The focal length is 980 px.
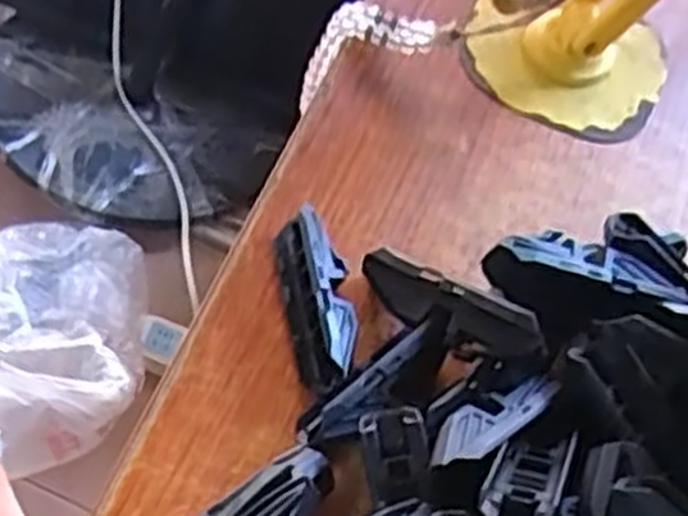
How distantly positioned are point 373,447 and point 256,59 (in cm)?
81.1

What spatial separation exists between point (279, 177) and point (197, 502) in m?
0.145

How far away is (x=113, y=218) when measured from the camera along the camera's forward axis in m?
1.012

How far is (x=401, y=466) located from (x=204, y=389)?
75mm

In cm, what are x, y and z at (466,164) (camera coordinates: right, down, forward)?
(5.0, -3.8, 44.5)

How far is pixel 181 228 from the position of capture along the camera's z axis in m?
1.017

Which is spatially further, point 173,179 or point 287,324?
point 173,179

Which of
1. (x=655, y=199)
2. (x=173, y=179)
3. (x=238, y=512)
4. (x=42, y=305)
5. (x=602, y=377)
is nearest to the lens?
(x=238, y=512)

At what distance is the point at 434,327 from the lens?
36.6 centimetres

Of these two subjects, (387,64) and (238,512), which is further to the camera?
(387,64)

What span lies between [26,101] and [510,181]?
748mm

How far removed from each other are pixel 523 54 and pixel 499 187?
0.078 metres

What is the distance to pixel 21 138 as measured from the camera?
102.7cm

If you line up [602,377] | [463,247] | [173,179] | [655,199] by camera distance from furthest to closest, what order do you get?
1. [173,179]
2. [655,199]
3. [463,247]
4. [602,377]

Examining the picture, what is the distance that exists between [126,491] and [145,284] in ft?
2.298

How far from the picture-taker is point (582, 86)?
1.566 ft

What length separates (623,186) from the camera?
0.456 m

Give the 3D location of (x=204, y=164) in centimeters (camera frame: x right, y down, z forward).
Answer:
(-15.4, -10.2, 108.1)

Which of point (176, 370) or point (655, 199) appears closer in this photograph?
point (176, 370)

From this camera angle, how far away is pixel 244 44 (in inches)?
42.40

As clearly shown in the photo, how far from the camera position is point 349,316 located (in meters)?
0.366

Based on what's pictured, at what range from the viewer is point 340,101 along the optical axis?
44.0 centimetres

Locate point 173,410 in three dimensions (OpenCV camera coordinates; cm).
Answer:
(-6.0, 5.4, 34.0)
